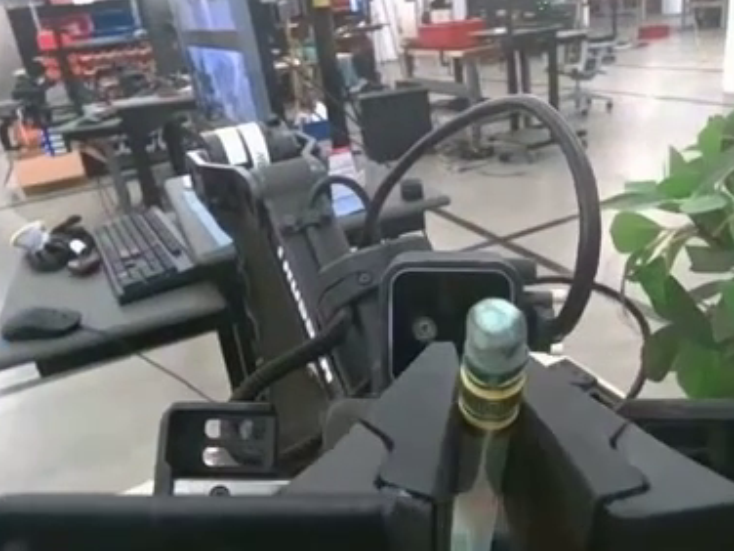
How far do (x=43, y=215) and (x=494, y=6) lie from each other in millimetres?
3628

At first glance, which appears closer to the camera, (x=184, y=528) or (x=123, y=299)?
(x=184, y=528)

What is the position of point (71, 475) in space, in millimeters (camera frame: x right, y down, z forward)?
(-951, 646, 2136)

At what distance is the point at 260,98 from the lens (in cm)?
94.2

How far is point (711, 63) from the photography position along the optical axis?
4.627 m

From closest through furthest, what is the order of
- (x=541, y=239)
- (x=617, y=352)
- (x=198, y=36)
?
(x=198, y=36)
(x=617, y=352)
(x=541, y=239)

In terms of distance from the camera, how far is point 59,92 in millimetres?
4200

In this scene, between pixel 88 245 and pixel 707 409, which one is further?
pixel 88 245

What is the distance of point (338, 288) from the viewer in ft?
0.965

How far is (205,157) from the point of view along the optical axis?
0.454m

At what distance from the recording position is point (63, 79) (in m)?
4.141

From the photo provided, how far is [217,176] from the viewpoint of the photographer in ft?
1.394

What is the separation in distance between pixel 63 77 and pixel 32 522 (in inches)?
185.13

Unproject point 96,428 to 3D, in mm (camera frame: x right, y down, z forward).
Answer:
(-963, 547, 2357)

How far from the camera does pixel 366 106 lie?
490.7 cm

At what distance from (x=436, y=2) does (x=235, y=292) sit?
4.352 m

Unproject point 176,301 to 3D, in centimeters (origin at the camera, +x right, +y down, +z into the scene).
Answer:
(-31.4, 4.3, 108.3)

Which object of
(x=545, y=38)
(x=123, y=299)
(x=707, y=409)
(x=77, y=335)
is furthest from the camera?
(x=545, y=38)

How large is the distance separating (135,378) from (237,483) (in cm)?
262.3

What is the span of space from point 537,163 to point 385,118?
125.1 centimetres

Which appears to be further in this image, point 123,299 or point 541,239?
point 541,239

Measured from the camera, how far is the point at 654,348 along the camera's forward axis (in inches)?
14.12

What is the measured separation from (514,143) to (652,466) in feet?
18.190
